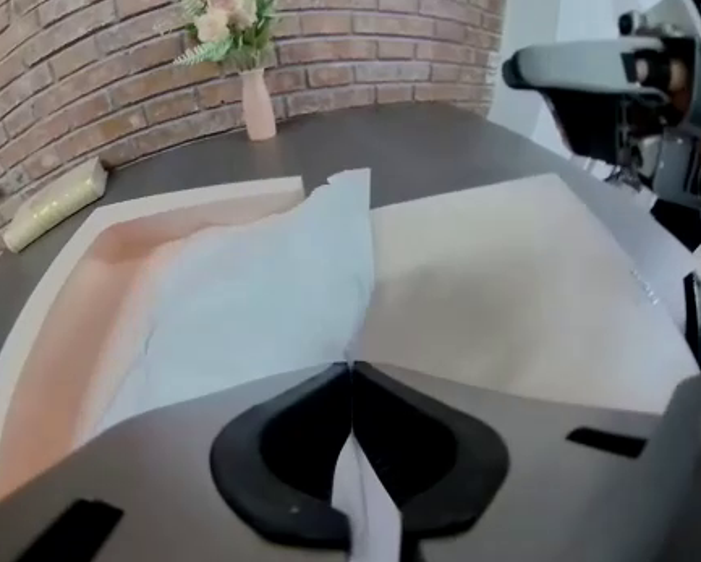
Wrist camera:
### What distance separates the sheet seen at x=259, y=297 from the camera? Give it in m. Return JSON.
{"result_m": 0.168}

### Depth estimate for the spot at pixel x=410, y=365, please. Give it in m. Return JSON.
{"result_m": 0.161}

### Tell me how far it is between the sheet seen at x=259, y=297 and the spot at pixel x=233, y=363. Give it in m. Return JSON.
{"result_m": 0.048}

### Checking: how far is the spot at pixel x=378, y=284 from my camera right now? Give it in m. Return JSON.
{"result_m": 0.201}

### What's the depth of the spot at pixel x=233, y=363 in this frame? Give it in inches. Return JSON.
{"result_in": 5.9}

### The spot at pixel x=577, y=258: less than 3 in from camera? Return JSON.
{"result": false}

